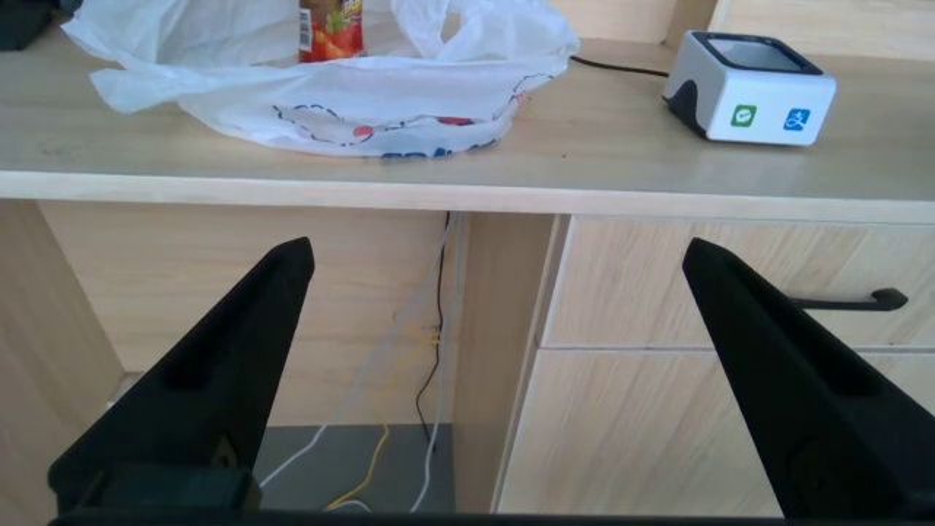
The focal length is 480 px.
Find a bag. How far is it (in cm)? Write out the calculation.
Pixel: (336, 88)
Edges: (91, 78), (554, 78)
Size in pixels = 554 - 91 = 463 px
True size ≈ 30.3 cm
Distance from the camera = focal length × true size / size in pixels = 480 × 30.3 / 463 = 31.4 cm
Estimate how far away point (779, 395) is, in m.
0.091
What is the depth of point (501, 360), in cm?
53.6
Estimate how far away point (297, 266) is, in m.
0.117
